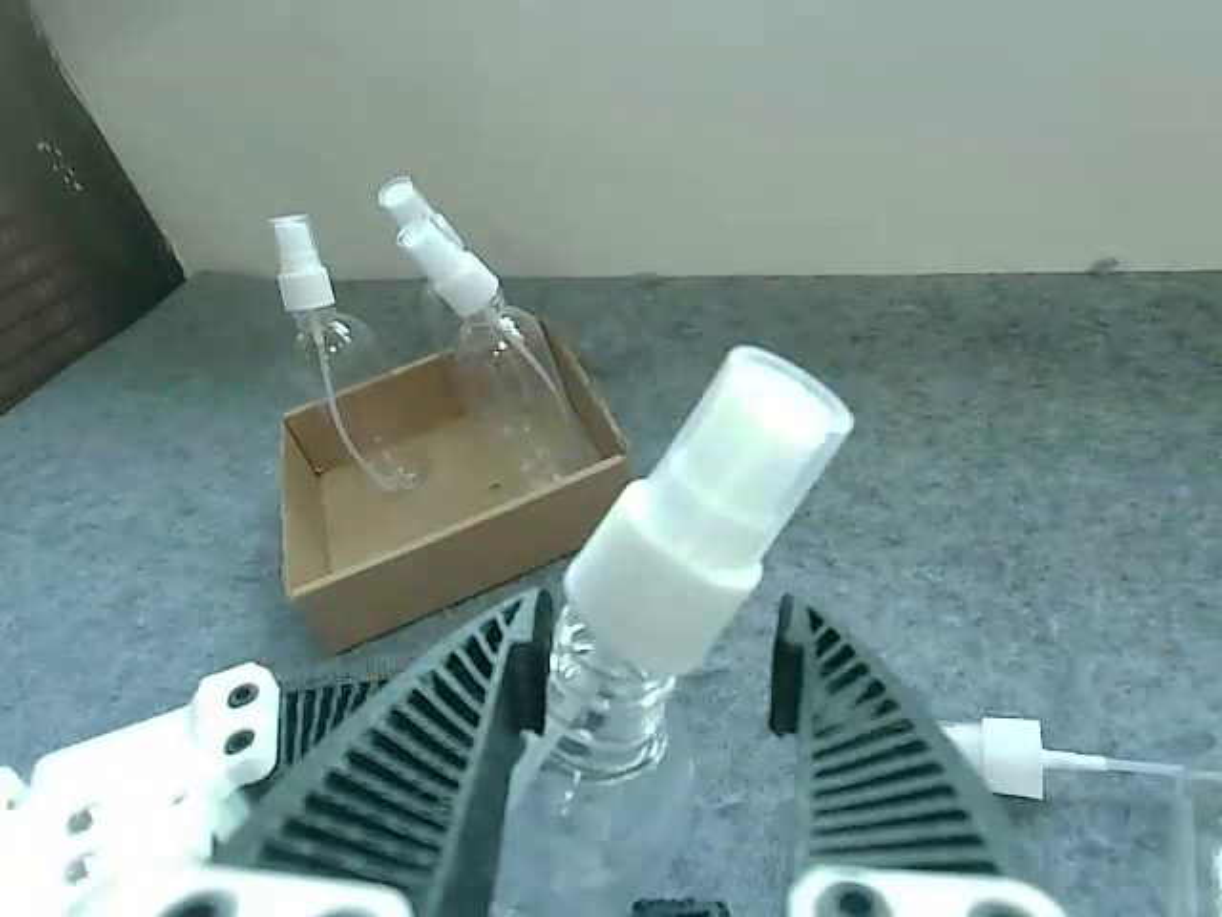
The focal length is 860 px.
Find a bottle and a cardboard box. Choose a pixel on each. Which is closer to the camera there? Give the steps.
Bottle: at (337, 344), depth ≈ 40.2 cm
Cardboard box: at (375, 558), depth ≈ 35.2 cm
Compare the depths: 35.2 < 40.2
Answer: cardboard box
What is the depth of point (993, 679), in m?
0.291
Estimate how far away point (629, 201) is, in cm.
54.3
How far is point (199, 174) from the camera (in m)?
0.681
